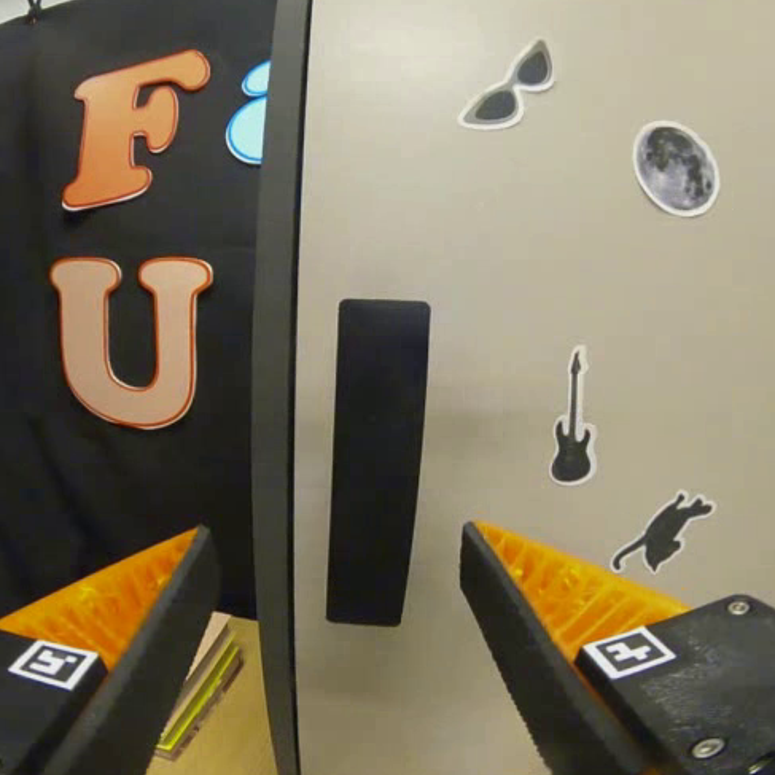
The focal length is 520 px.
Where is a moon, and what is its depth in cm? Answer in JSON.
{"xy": [675, 167], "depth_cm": 18.2}
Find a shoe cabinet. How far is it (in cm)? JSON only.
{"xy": [581, 362], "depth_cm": 18.8}
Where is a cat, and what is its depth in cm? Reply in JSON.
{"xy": [664, 530], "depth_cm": 18.6}
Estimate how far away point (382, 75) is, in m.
0.192
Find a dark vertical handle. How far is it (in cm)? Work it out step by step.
Position in the image: (377, 462)
Endpoints: (333, 460), (419, 464)
Apparent size = √((419 − 333)² + (464 − 460)²) = 86 px
Real size ≈ 2.9 cm
Depth = focal length × real size ÷ apparent size = 520 × 2.9 ÷ 86 = 17.5 cm
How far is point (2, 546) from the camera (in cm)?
83.0
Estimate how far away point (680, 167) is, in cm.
18.2
